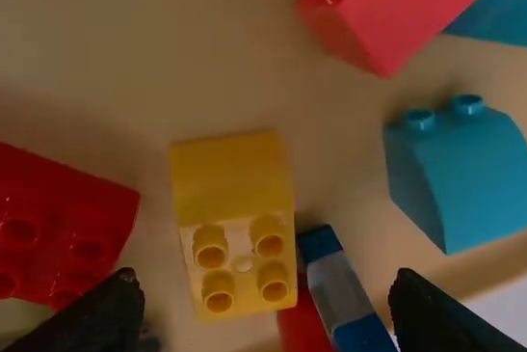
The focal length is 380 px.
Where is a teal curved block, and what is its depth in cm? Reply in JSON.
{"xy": [466, 174], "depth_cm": 10.4}
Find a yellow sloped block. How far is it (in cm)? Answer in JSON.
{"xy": [234, 221], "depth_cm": 9.9}
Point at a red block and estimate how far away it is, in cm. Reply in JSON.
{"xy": [33, 217], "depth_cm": 9.2}
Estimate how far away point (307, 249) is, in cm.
12.1
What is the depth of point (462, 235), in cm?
10.4
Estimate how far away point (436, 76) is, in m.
0.12
